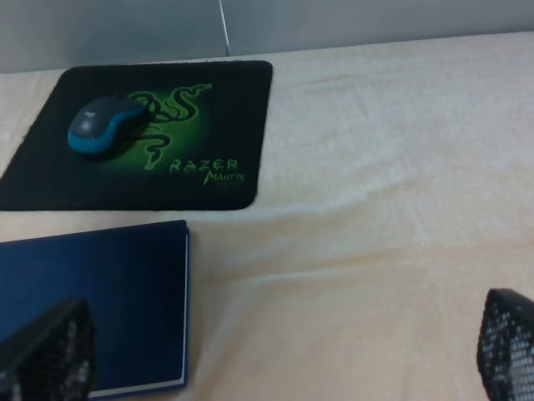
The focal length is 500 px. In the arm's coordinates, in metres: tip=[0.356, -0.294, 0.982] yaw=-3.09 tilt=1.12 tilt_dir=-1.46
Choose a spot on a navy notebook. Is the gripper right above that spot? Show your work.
Navy notebook: pixel (128, 271)
Spot straight below the gripper: below the picture
Offset right in the picture ~ -0.149 m
Offset up in the picture ~ 0.186 m
Picture right, in the arm's axes = (cos(yaw), sin(yaw)) = (cos(-3.09), sin(-3.09)) = (-0.999, -0.052)
Picture up, in the arm's axes = (-sin(yaw), cos(yaw)) = (0.052, -0.999)
Move = offset right * picture right + offset up * picture up = -0.149 * (-0.999, -0.052) + 0.186 * (0.052, -0.999) = (0.159, -0.178) m
Goal = tip + move = (0.356, -0.294) + (0.159, -0.178) = (0.515, -0.472) m
Distance to move = sqrt(0.159**2 + (-0.178)**2) = 0.239 m
Lined up (within 0.02 m)? 0.239 >= 0.02, so no
